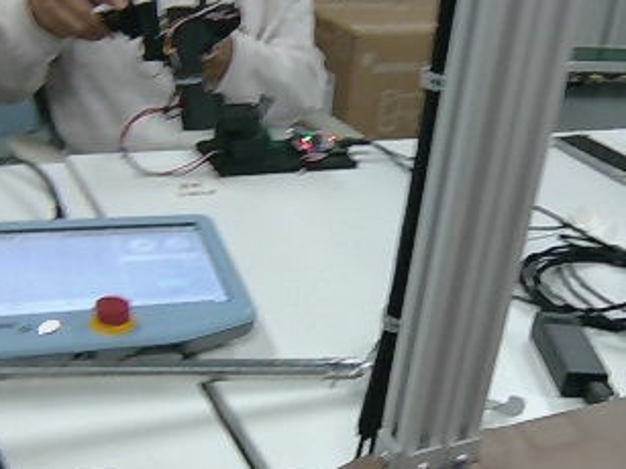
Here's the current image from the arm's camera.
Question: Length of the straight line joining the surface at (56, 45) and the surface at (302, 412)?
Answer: 78.1 centimetres

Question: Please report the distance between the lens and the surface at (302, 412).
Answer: 79.1 centimetres

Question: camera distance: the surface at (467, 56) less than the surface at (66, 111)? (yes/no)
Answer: Yes

